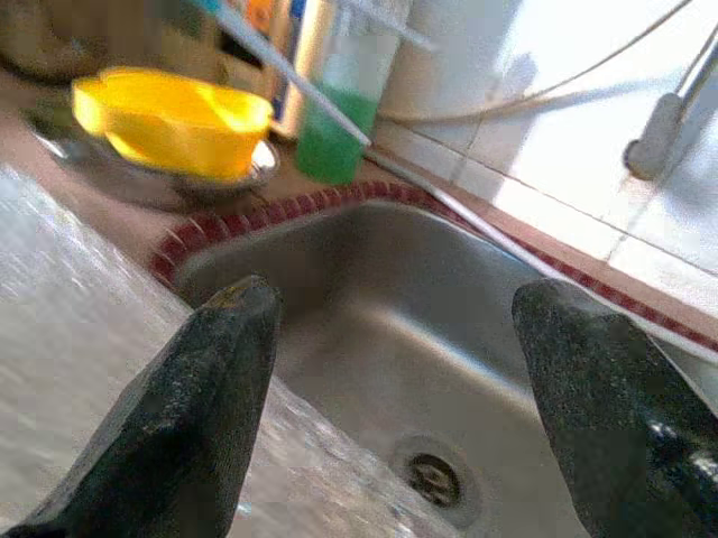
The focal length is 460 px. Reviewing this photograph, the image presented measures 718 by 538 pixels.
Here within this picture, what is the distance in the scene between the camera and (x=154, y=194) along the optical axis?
0.886 ft

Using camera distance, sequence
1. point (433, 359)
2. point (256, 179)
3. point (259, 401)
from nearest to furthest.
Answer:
point (259, 401)
point (256, 179)
point (433, 359)

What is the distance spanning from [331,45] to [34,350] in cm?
30.7

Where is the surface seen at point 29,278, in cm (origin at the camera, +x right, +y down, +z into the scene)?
(-12.9, 0.6, 17.6)

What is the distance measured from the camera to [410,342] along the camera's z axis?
497 mm

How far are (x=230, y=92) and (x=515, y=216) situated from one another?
0.328m

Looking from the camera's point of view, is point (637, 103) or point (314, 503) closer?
point (314, 503)

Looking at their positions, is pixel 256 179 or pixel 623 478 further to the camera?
pixel 256 179

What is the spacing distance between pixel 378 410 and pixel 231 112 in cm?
28.6

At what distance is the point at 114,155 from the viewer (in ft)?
0.844

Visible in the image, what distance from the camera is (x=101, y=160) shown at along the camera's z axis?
10.09 inches

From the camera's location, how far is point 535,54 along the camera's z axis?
1.501ft

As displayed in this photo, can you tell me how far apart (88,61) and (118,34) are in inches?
1.46

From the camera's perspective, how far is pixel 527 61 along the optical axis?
46.3cm

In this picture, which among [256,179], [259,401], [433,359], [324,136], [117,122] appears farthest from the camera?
[433,359]

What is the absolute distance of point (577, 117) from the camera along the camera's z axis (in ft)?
1.491

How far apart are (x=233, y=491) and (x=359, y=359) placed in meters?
0.393

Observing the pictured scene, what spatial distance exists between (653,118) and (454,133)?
202mm

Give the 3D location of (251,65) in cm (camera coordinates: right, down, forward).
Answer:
(-10.0, -18.2, 41.6)

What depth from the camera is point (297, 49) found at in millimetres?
388

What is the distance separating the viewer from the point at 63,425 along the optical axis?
128mm

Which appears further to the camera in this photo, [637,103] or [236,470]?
[637,103]

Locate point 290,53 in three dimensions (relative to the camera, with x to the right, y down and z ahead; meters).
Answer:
(-0.061, -0.182, 0.392)
